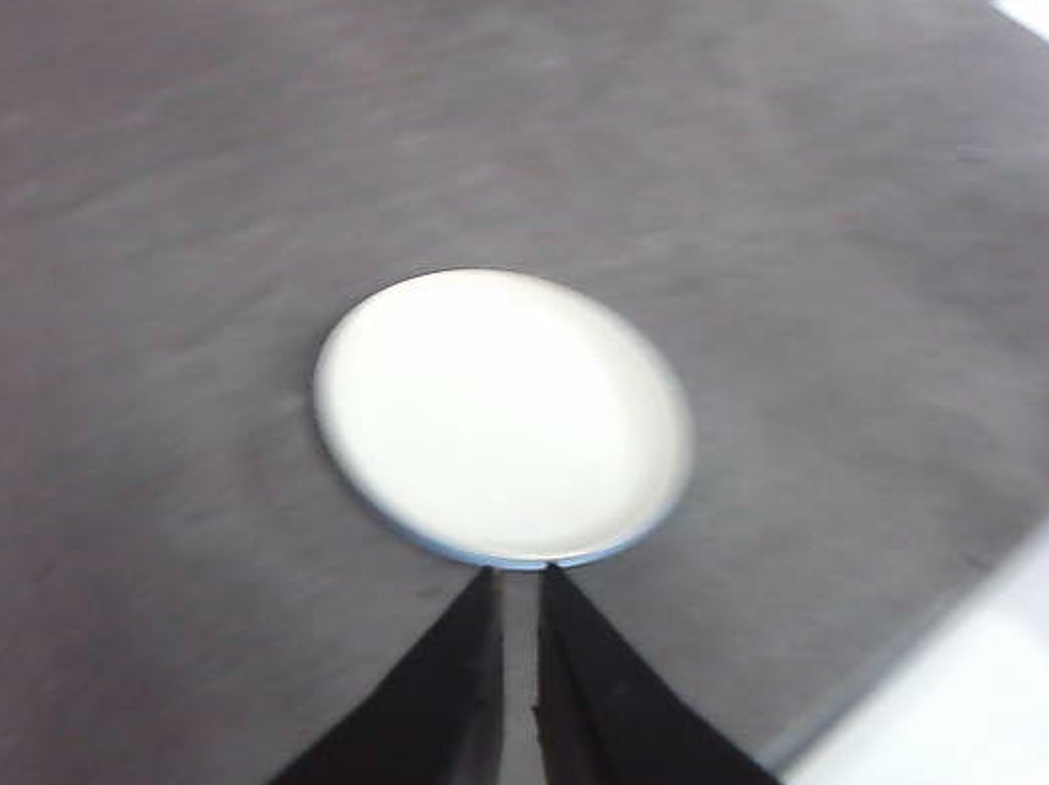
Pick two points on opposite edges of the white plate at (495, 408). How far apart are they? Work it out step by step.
Real size ≈ 22.4 cm
Edge pixels: (314, 395), (691, 442)
Size in pixels = √((691 − 314)² + (442 − 395)²) = 380 px
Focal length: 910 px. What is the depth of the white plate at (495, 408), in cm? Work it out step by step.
Distance = focal length × real size / size in pixels = 910 × 22.4 / 380 = 53.6 cm
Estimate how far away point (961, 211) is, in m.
0.745
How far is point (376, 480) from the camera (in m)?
0.491
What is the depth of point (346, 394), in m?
0.519
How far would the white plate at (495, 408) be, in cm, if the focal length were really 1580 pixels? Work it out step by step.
Distance = focal length × real size / size in pixels = 1580 × 22.4 / 380 = 93.1 cm
